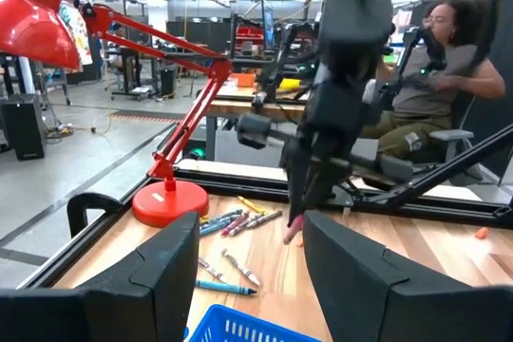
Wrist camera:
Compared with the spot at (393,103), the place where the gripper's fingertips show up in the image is lower.
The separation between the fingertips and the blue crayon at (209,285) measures 33.4 cm.
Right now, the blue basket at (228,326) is 24.7 cm from the gripper tips.
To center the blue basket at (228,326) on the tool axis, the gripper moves 0.7 cm left and 19.9 cm down.
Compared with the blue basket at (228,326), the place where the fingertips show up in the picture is higher.
